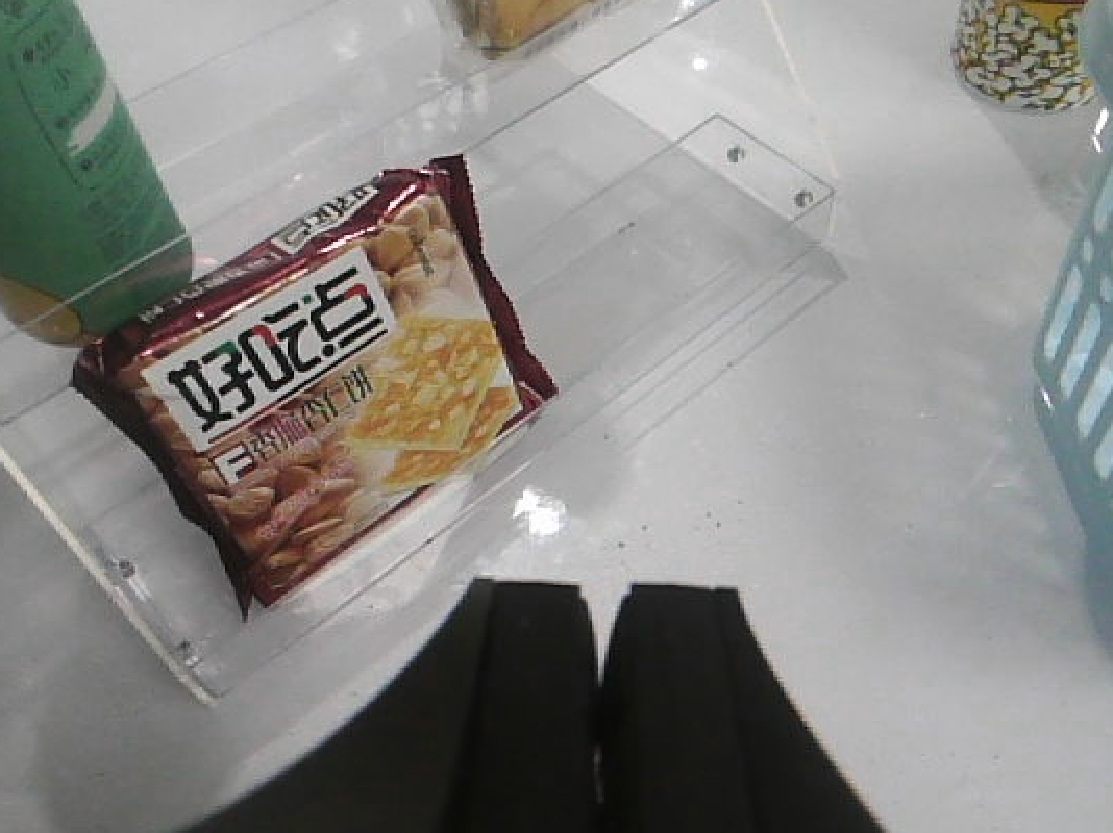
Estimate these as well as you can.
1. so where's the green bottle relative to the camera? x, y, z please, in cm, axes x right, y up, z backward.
(-16.2, 6.4, -30.2)
